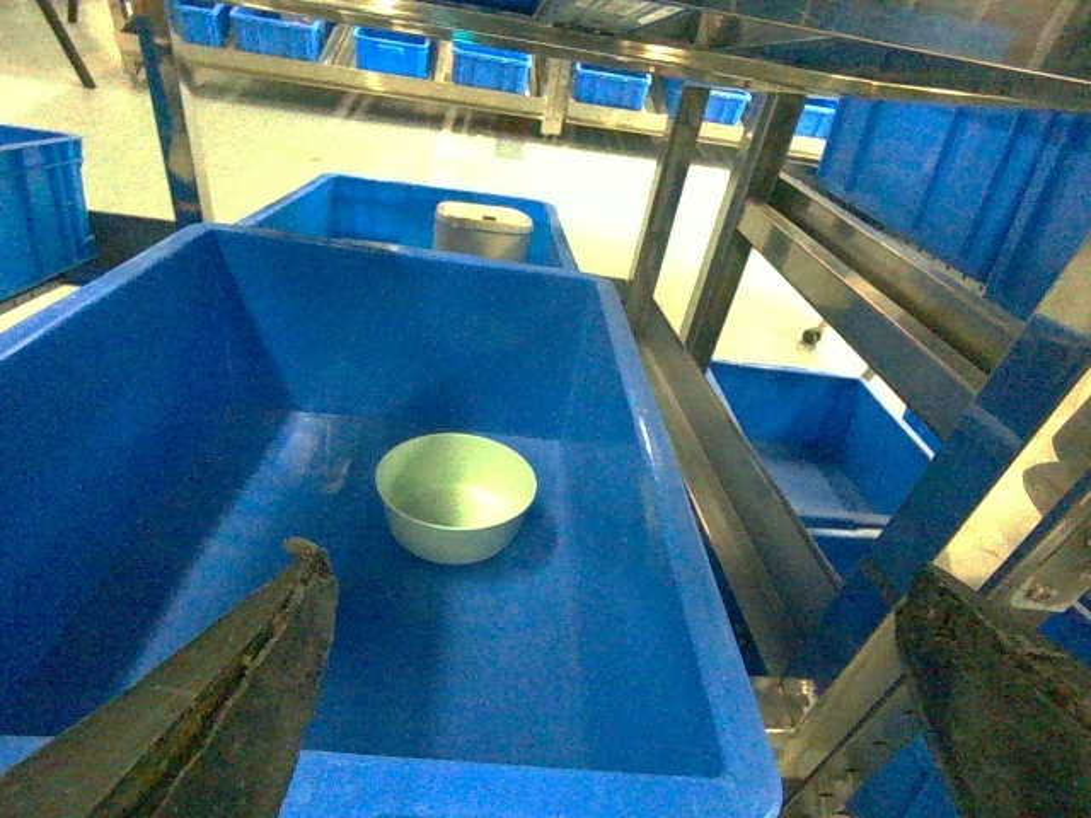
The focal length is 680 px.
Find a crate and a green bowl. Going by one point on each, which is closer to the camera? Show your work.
Crate: at (682, 564), depth: about 28.7 cm
Green bowl: at (456, 495), depth: about 56.7 cm
Depths: 28.7 < 56.7
Answer: crate
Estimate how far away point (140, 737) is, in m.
0.07
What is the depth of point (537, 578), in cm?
50.5
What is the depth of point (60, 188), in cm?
88.5
